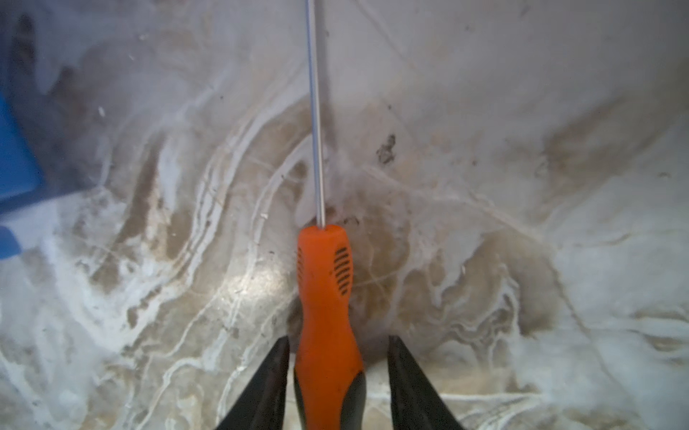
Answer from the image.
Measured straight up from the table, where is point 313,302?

Roughly 17 millimeters

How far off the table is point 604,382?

Roughly 0 millimeters

